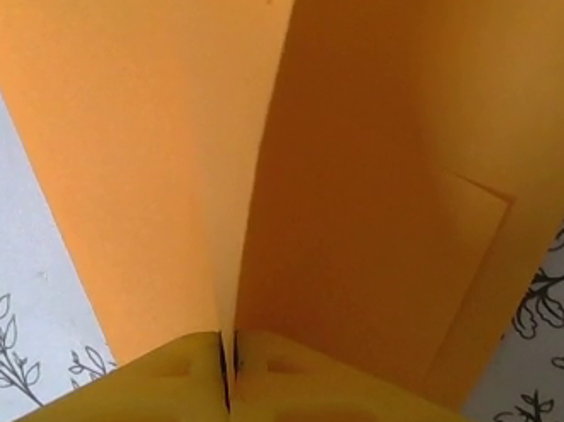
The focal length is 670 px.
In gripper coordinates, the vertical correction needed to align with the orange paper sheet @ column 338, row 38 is 4.5 cm up.
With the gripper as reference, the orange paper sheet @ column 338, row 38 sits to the right.
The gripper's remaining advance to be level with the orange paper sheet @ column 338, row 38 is 1.1 cm.
